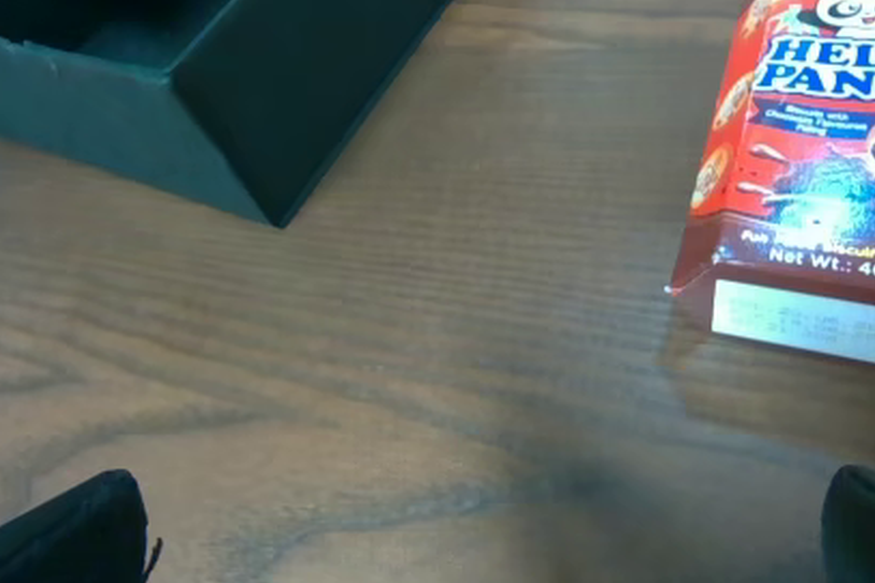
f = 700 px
Looking through the camera, the red Hello Panda box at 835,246 is about 17.4 centimeters away.
With respect to the gripper tips, the lateral displacement of the red Hello Panda box is 9.0 centimeters right.
Relative to where the jaws point in the wrist view, the red Hello Panda box is 0.4 centimeters up.
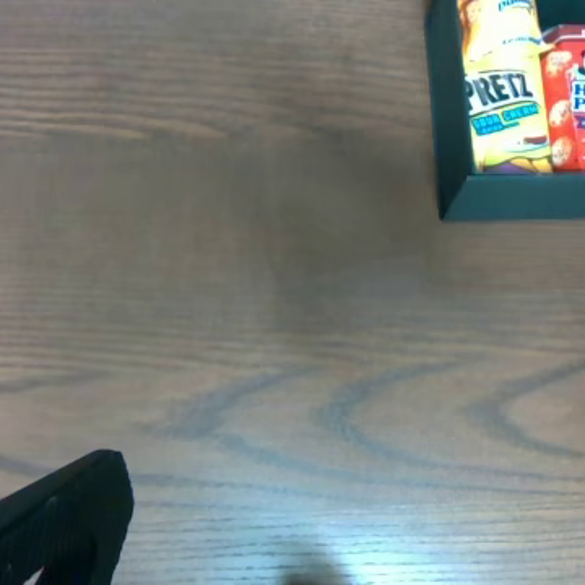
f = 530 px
Looking through the camera, the yellow packet at 502,47 is about 39.5 centimeters away.
With respect to the gripper tips, the lateral displacement of the yellow packet at 502,47 is 10.2 centimeters right.
Relative to where the jaws point in the wrist view, the yellow packet at 502,47 is 6.4 centimeters up.
